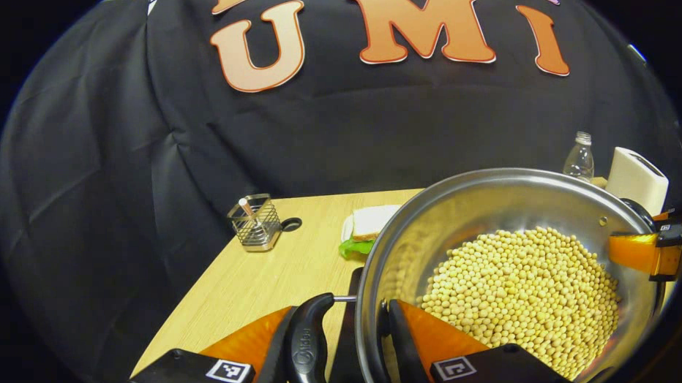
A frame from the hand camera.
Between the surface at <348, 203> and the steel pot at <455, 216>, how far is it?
around 449 mm

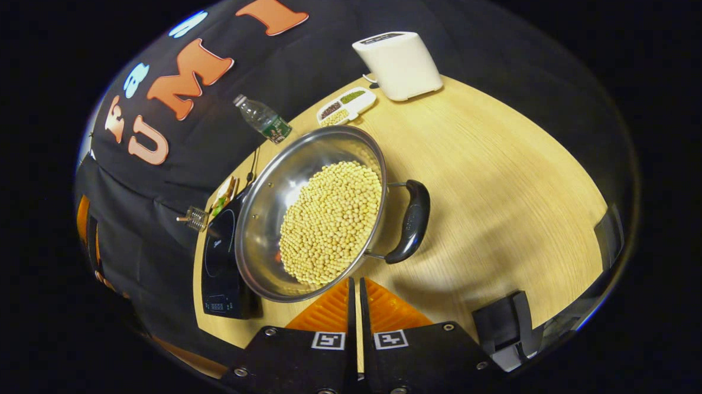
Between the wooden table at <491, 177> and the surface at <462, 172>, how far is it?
around 37 mm

